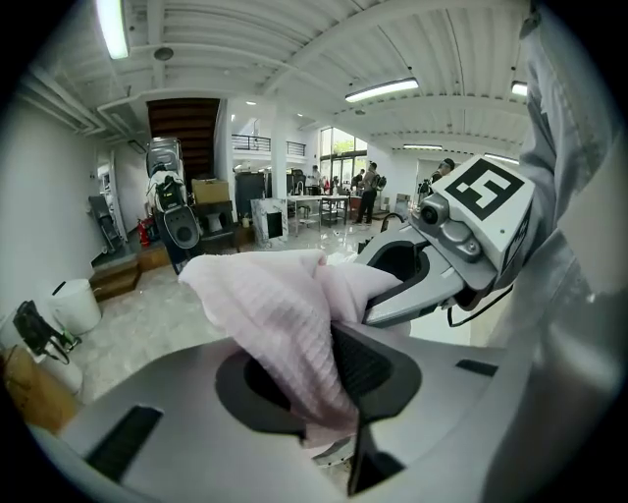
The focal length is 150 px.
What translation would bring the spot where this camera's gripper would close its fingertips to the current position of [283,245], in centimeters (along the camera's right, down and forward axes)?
(-56.6, -15.6, 251.6)

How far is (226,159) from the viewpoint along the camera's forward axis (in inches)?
85.02

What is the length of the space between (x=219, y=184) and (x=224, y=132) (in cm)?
109.2

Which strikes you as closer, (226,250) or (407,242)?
(407,242)

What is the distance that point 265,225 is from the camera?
2.324 m

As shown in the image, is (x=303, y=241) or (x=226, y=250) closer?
(x=226, y=250)

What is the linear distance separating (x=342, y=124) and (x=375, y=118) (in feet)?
2.834

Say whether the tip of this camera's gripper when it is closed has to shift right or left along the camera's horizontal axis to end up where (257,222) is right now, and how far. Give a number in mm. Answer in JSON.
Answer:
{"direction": "left", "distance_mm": 977}

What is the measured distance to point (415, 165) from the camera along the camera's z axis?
462.5 centimetres

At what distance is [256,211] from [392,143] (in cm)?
534.5

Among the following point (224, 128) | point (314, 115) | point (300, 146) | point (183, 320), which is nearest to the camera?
point (183, 320)

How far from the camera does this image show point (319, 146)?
5.740 m

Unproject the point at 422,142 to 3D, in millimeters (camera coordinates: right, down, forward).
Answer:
(3443, -3433, 3455)

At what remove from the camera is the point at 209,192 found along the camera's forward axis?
192.8cm

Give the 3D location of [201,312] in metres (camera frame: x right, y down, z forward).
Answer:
(-1.037, 0.574, 1.116)

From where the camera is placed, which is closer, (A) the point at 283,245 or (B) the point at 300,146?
(A) the point at 283,245

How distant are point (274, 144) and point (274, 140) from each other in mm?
78

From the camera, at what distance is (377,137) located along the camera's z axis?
13.325 feet

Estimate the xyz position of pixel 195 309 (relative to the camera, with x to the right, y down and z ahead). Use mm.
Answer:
(-1126, 564, 1135)

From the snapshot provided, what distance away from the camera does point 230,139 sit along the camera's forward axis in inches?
80.28

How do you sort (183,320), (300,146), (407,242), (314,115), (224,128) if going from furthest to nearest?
(300,146)
(314,115)
(224,128)
(183,320)
(407,242)

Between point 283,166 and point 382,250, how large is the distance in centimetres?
303.6

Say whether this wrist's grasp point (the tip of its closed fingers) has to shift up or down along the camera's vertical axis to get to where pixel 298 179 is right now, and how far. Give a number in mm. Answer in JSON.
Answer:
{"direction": "up", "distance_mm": 1794}

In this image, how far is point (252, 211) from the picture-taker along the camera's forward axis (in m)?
2.520

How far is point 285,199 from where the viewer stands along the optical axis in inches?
95.65

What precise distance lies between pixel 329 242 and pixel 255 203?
58.31 inches

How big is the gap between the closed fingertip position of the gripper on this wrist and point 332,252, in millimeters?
2290
